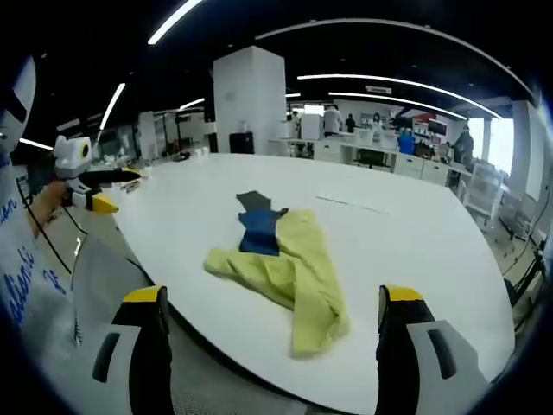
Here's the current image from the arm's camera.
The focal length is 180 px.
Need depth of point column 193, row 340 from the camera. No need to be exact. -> I'd estimate 23 centimetres.
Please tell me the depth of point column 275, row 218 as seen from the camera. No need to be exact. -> Roughly 52 centimetres.
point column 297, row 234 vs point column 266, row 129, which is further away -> Point column 266, row 129 sits farther back.
